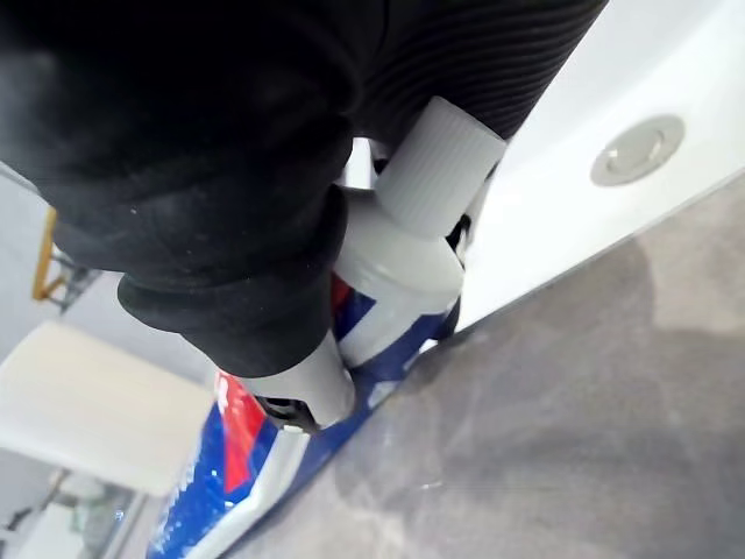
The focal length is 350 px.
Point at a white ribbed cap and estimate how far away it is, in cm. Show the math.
Position in the image: (438, 169)
Opposite edges: (400, 147), (474, 196)
Span in pixels = sqrt((474 - 400)^2 + (196 - 147)^2) = 89 px
Actual span ≈ 2.3 cm
Depth = focal length * actual span / span in pixels = 350 * 2.3 / 89 = 9.0 cm
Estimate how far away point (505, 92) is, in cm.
7.7
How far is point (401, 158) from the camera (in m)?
0.085
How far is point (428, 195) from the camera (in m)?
0.086
